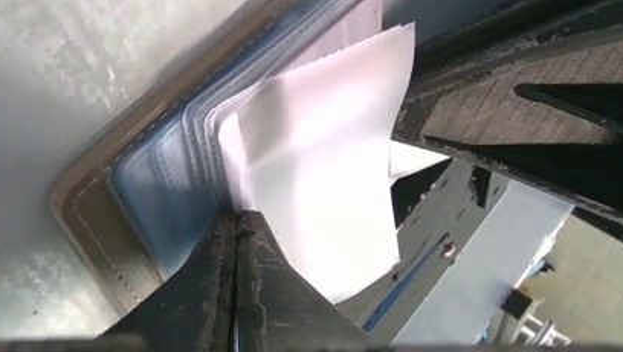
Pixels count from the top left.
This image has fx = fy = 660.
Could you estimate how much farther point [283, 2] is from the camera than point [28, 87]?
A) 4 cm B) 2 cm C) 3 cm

A) 4 cm

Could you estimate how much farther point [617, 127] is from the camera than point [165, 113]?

5 cm

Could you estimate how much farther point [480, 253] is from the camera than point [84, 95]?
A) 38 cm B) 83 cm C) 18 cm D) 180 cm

A) 38 cm

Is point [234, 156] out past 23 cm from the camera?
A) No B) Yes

A) No

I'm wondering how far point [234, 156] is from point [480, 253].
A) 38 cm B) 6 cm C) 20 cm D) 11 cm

A) 38 cm

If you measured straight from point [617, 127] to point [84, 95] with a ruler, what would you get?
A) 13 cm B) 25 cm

A) 13 cm

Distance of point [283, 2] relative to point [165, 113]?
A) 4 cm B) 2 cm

A) 4 cm

